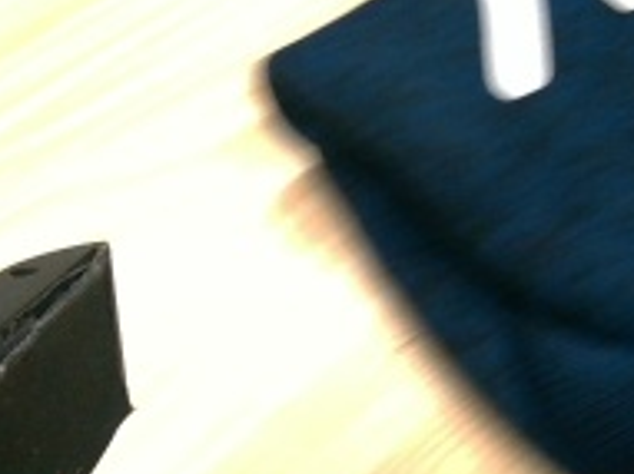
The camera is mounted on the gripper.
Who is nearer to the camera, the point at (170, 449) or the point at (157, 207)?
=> point at (170, 449)
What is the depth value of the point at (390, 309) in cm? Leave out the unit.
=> 15
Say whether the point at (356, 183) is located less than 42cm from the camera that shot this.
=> Yes
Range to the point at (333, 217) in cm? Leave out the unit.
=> 17
